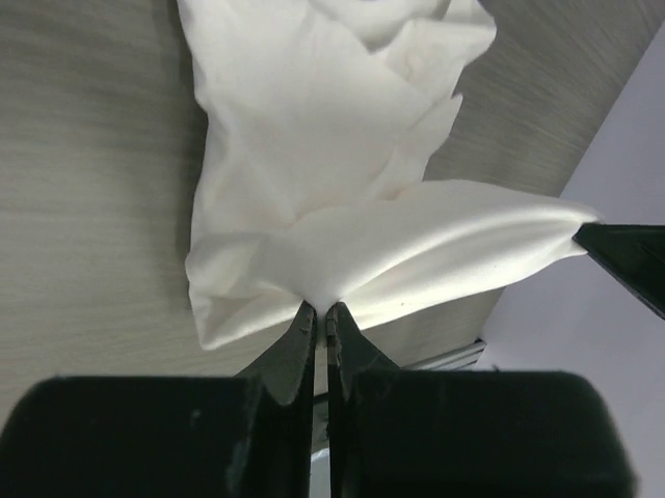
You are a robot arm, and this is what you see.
deeper of pixel <174, 153> and pixel <225, 265>: Pixel <225, 265>.
deeper of pixel <534, 402> and pixel <396, 184>: Pixel <396, 184>.
deeper of pixel <176, 74> and pixel <310, 205>: Pixel <310, 205>.
pixel <278, 142> camera depth: 11 inches.
d(pixel <310, 205>, pixel <174, 153>): 4 inches.
pixel <225, 265> distance from pixel <534, 402>: 11 inches.
pixel <396, 184>–pixel <278, 142> distance: 5 inches.
